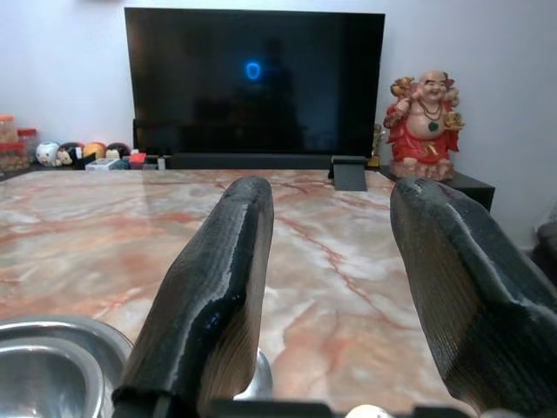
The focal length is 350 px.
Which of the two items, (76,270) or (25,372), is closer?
(25,372)

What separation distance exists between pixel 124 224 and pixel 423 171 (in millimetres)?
1296

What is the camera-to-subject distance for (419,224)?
0.079 m

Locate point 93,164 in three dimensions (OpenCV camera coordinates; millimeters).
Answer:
(-745, -154, 1426)

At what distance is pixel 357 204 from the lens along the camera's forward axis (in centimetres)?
62.9

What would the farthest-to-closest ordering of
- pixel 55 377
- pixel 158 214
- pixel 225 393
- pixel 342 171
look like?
pixel 342 171, pixel 158 214, pixel 55 377, pixel 225 393

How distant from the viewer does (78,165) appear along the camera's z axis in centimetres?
139.3

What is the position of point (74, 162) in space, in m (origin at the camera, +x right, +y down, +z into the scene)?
(-0.958, -0.187, 1.659)

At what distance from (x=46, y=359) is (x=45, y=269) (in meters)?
0.232

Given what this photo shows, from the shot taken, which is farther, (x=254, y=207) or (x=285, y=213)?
(x=285, y=213)

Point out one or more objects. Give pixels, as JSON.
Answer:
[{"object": "television", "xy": [252, 82]}]

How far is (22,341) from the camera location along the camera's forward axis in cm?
20.8

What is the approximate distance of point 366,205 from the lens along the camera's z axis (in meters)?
0.624

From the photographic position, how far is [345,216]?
1.856ft

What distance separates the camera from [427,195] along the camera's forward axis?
0.081 meters

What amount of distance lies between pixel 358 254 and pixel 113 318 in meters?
0.277

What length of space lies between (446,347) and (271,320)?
252 mm

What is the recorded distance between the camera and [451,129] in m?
1.476
